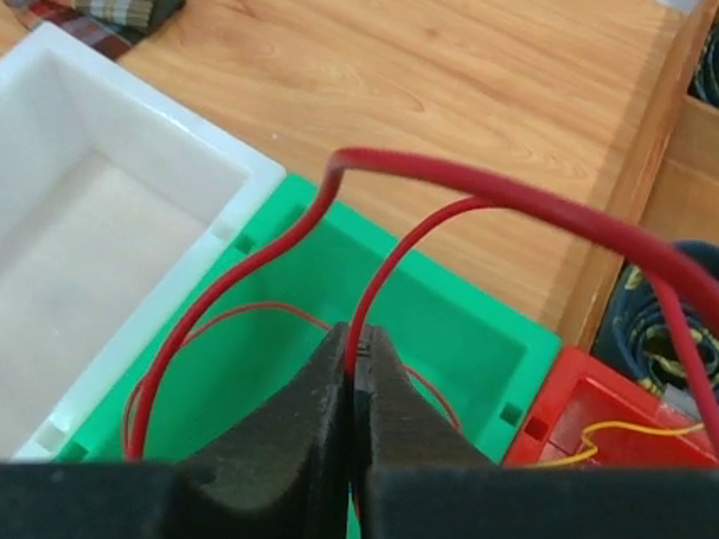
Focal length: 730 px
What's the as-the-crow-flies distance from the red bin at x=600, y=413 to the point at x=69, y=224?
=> 249 millimetres
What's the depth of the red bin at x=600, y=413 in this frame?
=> 260 millimetres
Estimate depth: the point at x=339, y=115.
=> 383 millimetres
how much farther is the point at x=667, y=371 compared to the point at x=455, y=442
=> 209 millimetres
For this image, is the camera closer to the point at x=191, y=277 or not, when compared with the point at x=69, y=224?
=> Yes
